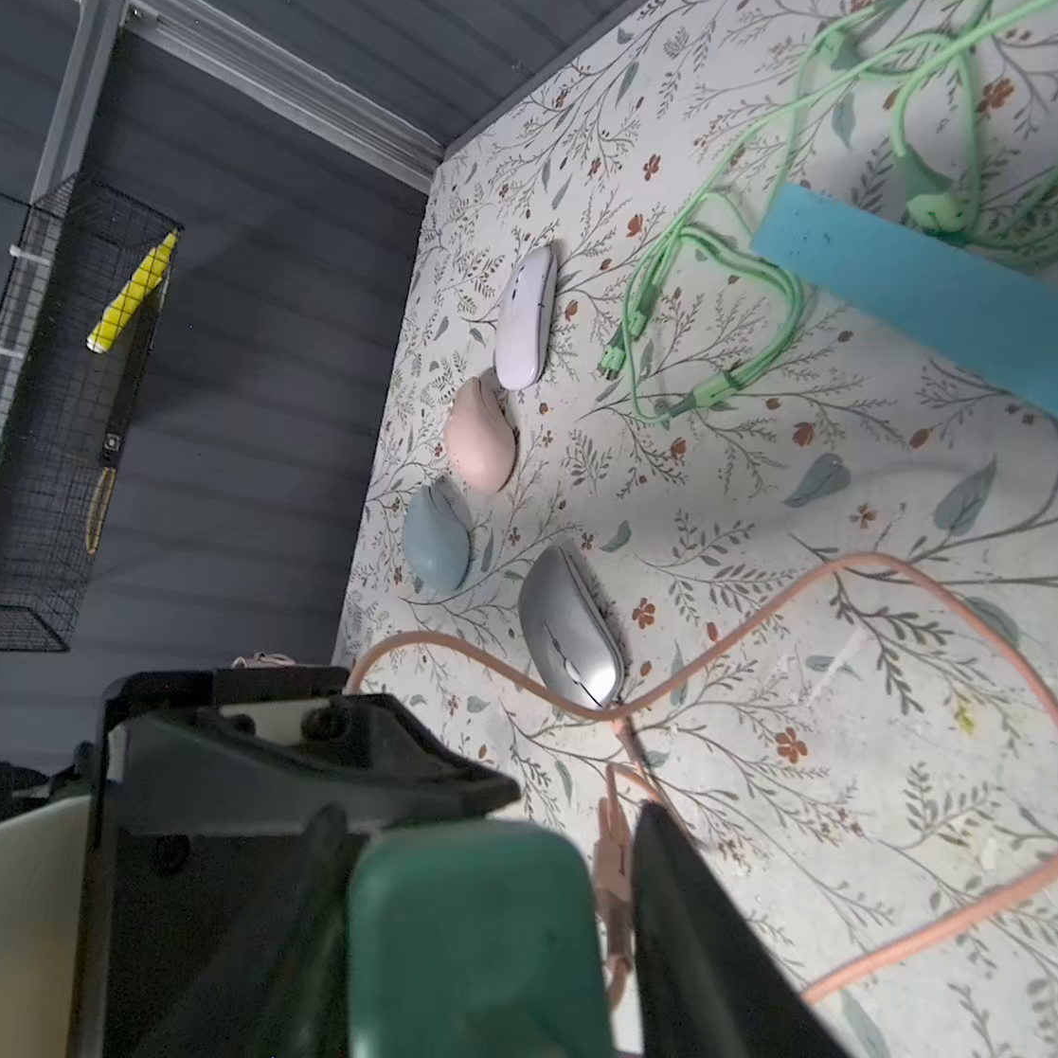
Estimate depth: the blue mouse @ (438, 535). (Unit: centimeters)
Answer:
54.5
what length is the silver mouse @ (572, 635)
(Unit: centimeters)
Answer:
9.8
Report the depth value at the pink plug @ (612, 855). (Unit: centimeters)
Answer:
35.6
